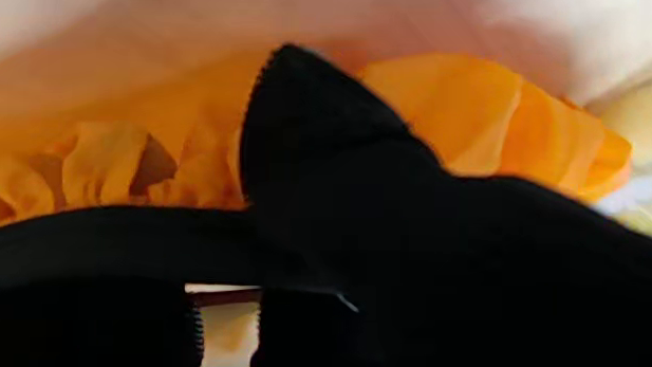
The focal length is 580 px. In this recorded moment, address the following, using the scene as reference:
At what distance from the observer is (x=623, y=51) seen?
0.599ft

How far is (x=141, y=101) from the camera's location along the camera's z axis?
0.136 metres

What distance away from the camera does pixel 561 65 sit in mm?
179

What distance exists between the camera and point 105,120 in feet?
0.459

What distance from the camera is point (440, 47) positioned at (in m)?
0.153

